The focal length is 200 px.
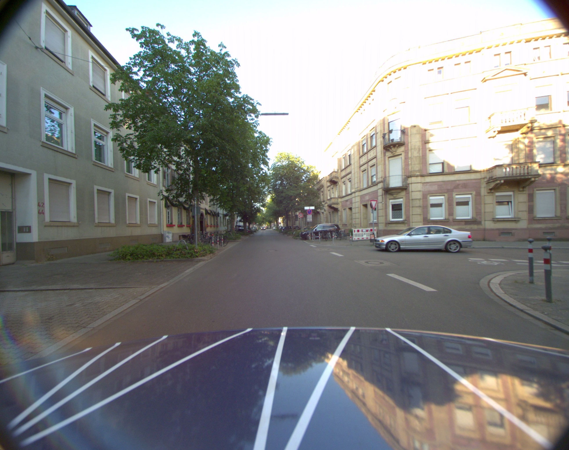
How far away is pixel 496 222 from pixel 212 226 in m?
35.3

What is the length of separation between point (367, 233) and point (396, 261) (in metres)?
8.98

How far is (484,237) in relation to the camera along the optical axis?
47.2 ft

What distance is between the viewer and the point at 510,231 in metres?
13.9

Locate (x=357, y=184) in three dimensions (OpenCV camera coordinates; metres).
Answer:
(7.90, -4.72, 21.95)

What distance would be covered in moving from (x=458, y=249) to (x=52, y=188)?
63.3 feet

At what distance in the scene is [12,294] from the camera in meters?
5.18

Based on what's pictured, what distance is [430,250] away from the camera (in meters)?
10.0

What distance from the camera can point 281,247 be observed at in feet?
51.1

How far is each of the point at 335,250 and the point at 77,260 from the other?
13788mm

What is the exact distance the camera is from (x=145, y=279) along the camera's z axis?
6.69 metres

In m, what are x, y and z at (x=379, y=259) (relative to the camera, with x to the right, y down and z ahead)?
(4.27, 1.48, 9.11)

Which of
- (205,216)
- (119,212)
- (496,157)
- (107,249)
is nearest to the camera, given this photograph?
(107,249)

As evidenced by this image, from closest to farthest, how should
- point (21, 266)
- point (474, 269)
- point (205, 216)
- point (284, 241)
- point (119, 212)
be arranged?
point (474, 269), point (21, 266), point (119, 212), point (284, 241), point (205, 216)

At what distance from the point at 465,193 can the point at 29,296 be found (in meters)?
22.4

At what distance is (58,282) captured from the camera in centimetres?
626

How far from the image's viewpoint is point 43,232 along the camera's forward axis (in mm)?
8575

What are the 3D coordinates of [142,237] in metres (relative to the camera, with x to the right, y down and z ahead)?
(-10.99, 0.76, 15.33)

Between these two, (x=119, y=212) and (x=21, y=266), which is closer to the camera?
(x=21, y=266)

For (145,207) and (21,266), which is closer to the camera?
(21,266)

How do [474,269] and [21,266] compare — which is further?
[21,266]

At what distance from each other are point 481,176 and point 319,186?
25.3 metres

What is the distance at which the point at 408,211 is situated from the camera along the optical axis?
1588 centimetres
